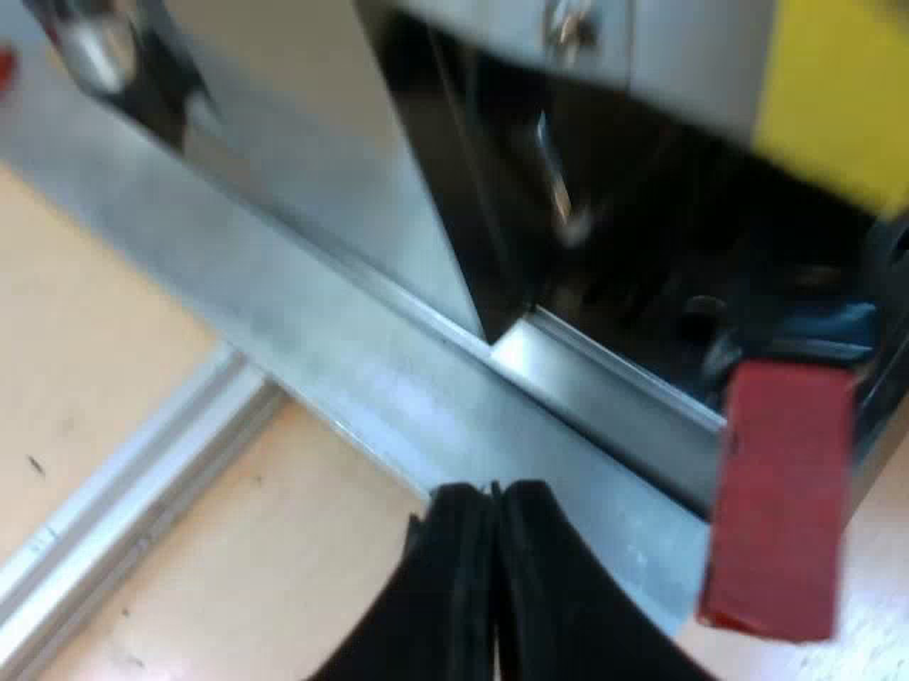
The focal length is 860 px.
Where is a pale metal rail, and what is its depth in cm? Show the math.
Location: (128, 490)
Opposite edges: (85, 482), (151, 544)
Span in the image = sqrt((151 - 85)**2 + (544 - 482)**2) = 91 px
True span ~ 3.6 cm
Depth = focal length * true span / span in the image = 860 * 3.6 / 91 = 34.0 cm
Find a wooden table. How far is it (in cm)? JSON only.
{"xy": [100, 327], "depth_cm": 40.6}
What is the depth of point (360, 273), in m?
0.339
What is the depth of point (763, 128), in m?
0.137
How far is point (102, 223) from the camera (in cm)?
36.8
